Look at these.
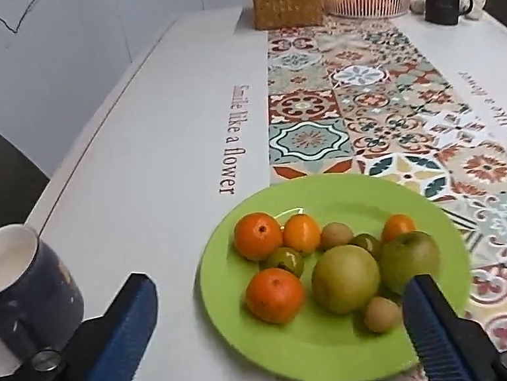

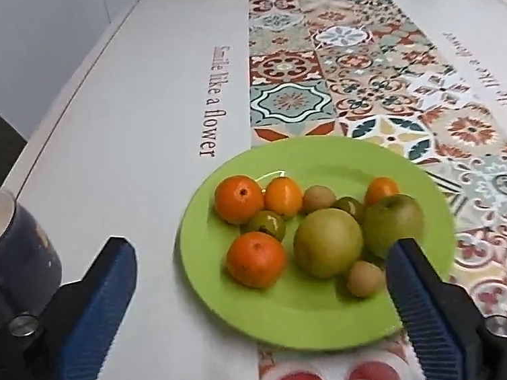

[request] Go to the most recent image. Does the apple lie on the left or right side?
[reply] right
